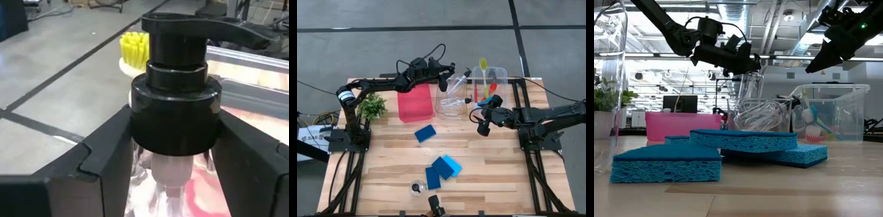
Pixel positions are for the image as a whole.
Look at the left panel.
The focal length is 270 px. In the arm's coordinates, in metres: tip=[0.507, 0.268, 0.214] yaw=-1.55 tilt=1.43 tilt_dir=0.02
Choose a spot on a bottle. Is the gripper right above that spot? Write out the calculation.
Bottle: at (173, 130)
Going straight down, the gripper lands at: (173, 122)
Error right in the image ≈ -0.001 m
Error up in the image ≈ -0.021 m
Image right, in the arm's axes = (cos(yaw), sin(yaw)) = (cos(-1.55), sin(-1.55)) = (0.021, -1.000)
Image up, in the arm's axes = (-sin(yaw), cos(yaw)) = (1.000, 0.021)
Move = error right * image right + error up * image up = -0.001 * (0.021, -1.000) + (-0.021) * (1.000, 0.021) = (-0.021, 0.001) m
New position = tip + move = (0.507, 0.268) + (-0.021, 0.001) = (0.486, 0.269) m
Length of the move = sqrt((-0.021)^2 + 0.001^2) = 0.021 m
Lined up (within 0.02 m)? 0.021 >= 0.02, so no
